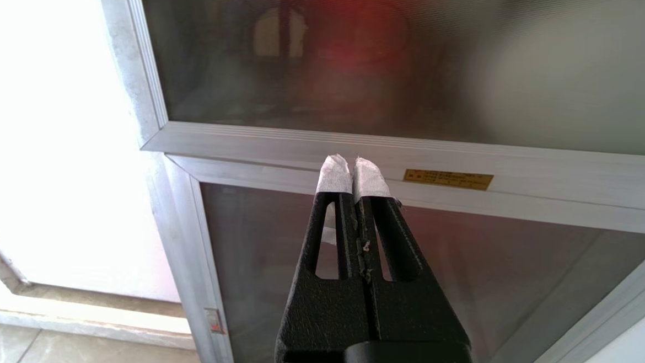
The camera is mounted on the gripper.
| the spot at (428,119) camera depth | 0.377 m |
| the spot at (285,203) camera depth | 0.454 m |
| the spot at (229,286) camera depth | 0.589 m |
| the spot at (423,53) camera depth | 0.335 m |
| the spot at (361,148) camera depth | 0.391 m |
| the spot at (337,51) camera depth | 0.343 m |
